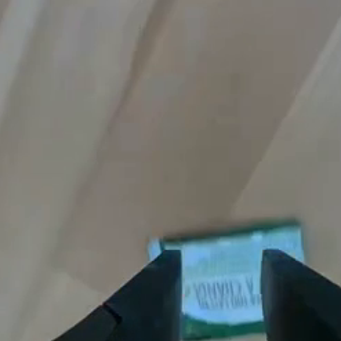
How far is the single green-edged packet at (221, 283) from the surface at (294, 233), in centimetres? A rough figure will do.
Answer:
Roughly 3 centimetres
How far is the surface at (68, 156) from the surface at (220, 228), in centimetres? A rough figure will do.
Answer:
Roughly 6 centimetres
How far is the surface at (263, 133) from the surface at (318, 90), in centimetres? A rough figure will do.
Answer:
Roughly 2 centimetres
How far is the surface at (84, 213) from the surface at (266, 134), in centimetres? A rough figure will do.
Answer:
Roughly 6 centimetres
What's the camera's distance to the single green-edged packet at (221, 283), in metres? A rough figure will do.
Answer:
Roughly 0.15 metres
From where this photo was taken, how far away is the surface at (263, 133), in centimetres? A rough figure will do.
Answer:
Roughly 14 centimetres
